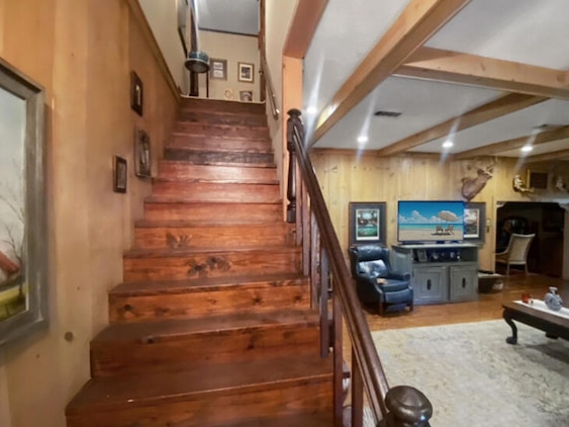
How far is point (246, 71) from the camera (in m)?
6.059
